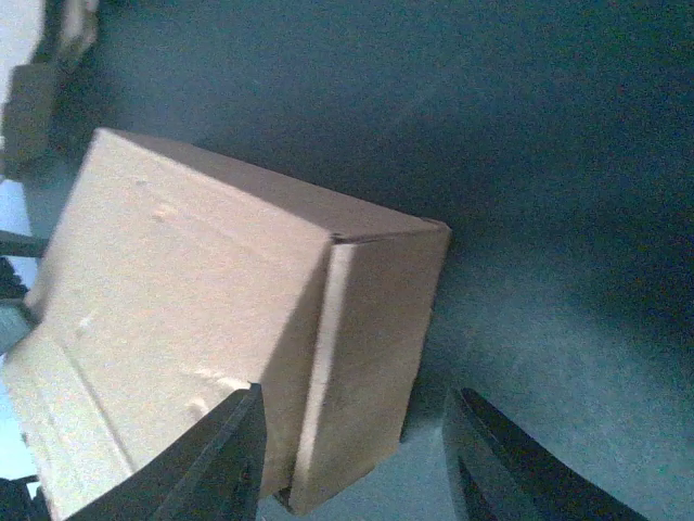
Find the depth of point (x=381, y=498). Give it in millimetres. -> It's about 179 millimetres away.
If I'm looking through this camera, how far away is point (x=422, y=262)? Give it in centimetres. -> Depth: 13.0 centimetres.
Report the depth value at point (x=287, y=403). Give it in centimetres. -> 10.9 centimetres.
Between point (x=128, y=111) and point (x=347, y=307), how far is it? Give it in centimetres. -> That's roughly 28.3 centimetres.
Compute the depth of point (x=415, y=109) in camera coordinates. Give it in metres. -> Point (x=415, y=109) sits about 0.142 metres away.
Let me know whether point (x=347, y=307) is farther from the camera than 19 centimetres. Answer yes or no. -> No.
